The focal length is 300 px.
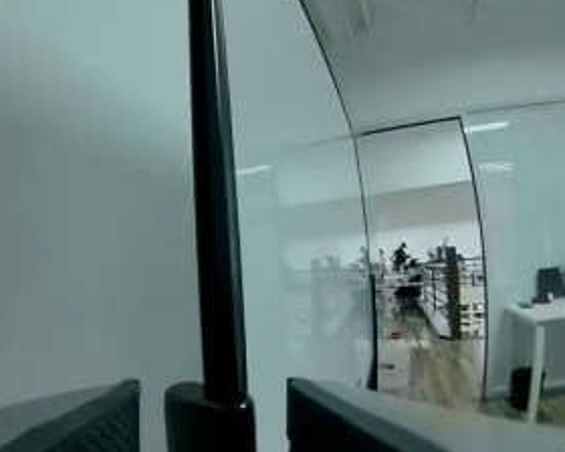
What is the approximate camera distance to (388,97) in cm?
246.1

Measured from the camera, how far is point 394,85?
245.9 cm

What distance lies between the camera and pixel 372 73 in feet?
8.229

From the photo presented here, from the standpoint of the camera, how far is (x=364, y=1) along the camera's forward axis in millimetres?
2205

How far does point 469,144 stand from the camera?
226.2 cm

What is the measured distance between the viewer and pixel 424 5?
7.856 ft

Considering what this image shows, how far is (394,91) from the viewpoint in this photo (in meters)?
2.450
